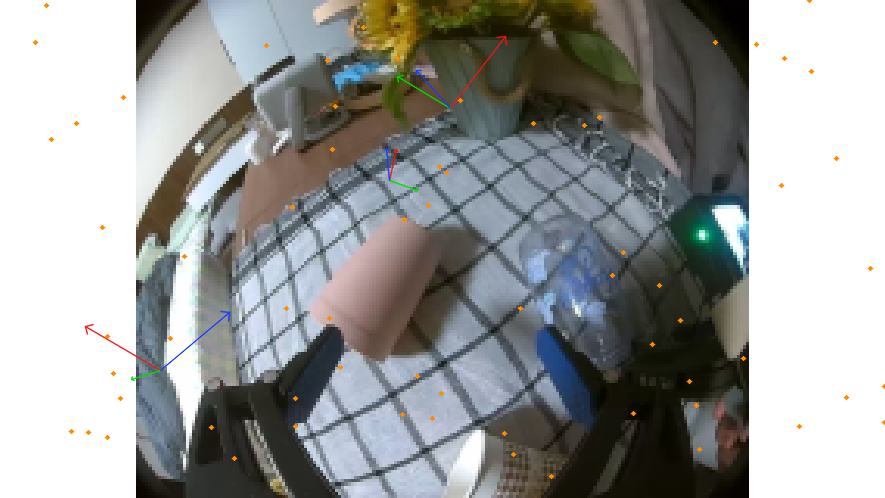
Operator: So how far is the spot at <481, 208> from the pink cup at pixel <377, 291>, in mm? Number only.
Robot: 150
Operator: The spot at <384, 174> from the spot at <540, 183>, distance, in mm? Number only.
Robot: 201
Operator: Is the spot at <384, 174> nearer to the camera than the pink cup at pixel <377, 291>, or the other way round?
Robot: pink cup at pixel <377, 291>
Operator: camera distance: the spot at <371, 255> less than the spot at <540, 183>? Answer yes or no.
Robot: yes
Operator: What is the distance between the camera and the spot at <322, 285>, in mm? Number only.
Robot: 237
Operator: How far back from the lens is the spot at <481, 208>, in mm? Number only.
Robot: 251
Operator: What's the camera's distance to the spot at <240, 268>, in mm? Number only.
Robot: 277
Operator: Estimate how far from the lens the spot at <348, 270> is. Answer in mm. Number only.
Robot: 166
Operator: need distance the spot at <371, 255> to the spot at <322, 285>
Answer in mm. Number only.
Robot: 109
